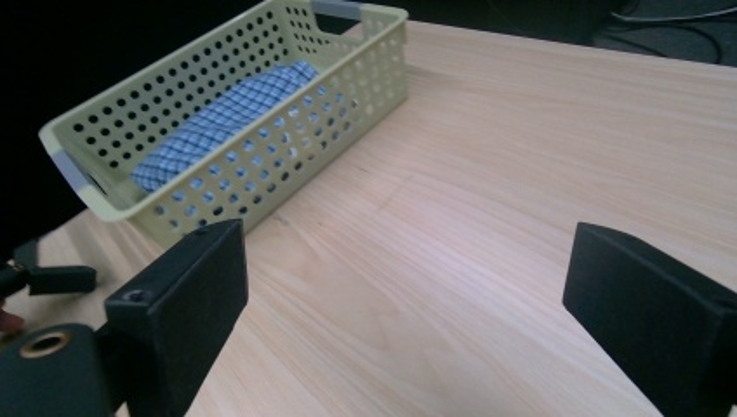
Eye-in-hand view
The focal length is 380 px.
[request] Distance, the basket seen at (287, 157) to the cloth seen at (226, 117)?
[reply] 9.8 centimeters
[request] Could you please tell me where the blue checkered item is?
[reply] Inside the basket.
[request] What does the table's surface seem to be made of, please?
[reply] Light wood or wood-look laminate.
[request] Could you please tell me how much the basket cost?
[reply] I'm sorry, but the photo doesn't show what the basket cost.
